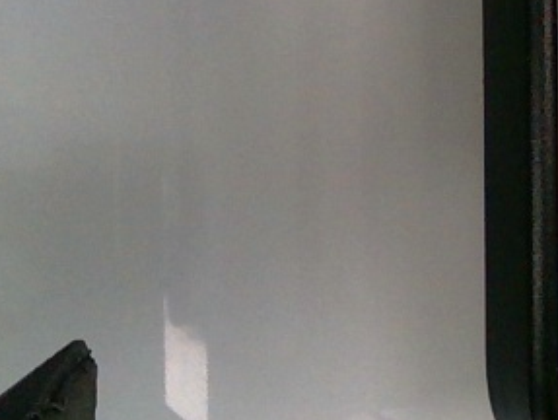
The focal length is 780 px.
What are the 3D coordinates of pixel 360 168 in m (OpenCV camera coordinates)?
(0.032, -0.016, 0.296)

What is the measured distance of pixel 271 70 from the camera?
280 mm

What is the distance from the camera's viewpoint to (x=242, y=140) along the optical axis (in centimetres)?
27.6

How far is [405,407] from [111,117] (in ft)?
0.519

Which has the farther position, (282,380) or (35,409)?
(282,380)

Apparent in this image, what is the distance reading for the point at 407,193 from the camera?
30.4cm

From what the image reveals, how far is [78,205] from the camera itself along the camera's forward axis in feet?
0.838

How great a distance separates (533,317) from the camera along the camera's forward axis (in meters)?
0.121

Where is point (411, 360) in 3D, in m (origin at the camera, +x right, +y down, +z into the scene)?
(0.053, 0.060, 0.306)

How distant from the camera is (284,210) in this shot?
0.930 feet

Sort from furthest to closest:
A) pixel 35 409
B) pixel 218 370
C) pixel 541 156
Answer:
pixel 218 370 → pixel 541 156 → pixel 35 409

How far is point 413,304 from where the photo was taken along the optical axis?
0.306 meters

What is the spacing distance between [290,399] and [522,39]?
0.195 m

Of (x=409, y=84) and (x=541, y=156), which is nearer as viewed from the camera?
(x=541, y=156)

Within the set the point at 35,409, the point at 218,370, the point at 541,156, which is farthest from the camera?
the point at 218,370

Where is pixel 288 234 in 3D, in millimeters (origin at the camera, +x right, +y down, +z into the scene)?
(4, 9, 284)

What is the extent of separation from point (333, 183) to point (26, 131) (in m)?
0.109

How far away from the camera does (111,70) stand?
0.848 ft

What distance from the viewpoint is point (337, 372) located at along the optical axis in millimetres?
294

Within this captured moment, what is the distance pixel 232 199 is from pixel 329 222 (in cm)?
3.9

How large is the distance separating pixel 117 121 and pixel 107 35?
0.028 meters

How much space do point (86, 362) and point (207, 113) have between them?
17.9 cm
